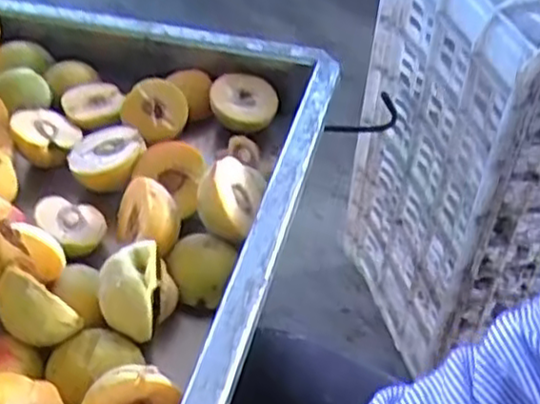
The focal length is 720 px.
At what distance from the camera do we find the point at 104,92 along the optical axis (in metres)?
0.629

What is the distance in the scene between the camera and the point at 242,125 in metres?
0.623

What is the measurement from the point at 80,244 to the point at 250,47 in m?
0.259

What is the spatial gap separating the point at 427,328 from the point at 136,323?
1.587 ft

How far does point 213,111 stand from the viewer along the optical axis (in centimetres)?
62.8

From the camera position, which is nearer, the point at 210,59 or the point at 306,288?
the point at 210,59

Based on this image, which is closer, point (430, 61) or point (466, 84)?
point (466, 84)

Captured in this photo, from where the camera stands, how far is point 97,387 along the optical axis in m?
0.377

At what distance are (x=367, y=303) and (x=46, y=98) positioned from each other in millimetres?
579

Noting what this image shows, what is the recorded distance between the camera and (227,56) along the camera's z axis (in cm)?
65.5

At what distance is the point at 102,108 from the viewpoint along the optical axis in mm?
617

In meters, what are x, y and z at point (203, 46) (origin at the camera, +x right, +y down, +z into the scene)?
(-0.061, -0.143, 0.658)

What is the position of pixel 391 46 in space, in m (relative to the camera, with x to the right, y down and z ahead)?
(0.137, -0.175, 0.811)

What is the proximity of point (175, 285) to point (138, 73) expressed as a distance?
0.274 m

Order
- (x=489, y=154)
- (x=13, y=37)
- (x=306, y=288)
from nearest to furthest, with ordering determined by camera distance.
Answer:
(x=489, y=154)
(x=13, y=37)
(x=306, y=288)

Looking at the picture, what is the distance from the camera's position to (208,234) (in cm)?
50.3

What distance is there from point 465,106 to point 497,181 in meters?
0.088

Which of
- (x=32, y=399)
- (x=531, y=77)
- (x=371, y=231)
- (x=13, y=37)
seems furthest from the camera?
(x=371, y=231)

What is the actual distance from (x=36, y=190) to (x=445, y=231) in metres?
0.421

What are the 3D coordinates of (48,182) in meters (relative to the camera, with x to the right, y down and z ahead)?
(-0.189, -0.017, 0.607)

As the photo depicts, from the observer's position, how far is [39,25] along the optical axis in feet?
2.226

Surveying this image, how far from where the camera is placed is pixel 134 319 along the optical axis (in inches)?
17.20

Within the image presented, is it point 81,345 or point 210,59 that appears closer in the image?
point 81,345
